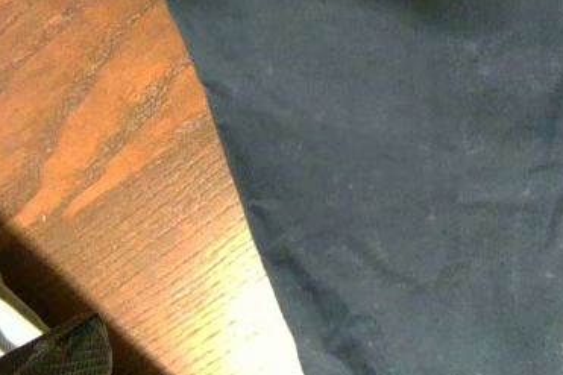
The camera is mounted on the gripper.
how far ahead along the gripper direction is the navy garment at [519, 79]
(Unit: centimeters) 9.6
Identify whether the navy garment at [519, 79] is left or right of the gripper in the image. right
